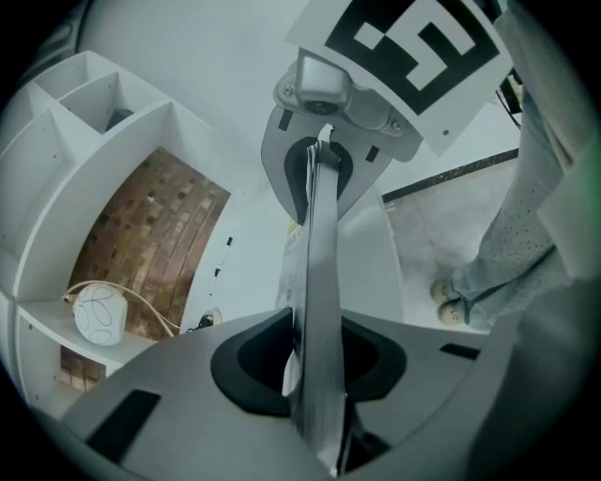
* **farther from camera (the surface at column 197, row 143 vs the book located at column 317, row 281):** the surface at column 197, row 143
